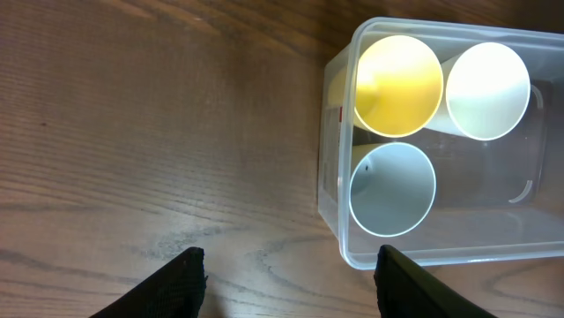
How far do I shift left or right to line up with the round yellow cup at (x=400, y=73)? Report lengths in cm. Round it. The lateral offset of the round yellow cup at (x=400, y=73) from the gripper fingertips is 11 centimetres right.
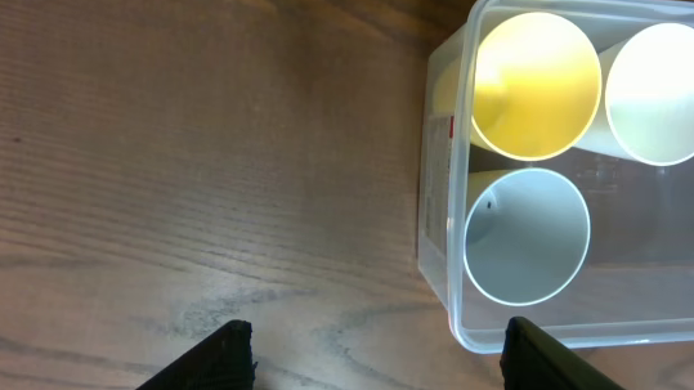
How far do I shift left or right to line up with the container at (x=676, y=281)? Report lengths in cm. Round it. The lateral offset of the container at (x=676, y=281) from the gripper fingertips is 27 centimetres right.
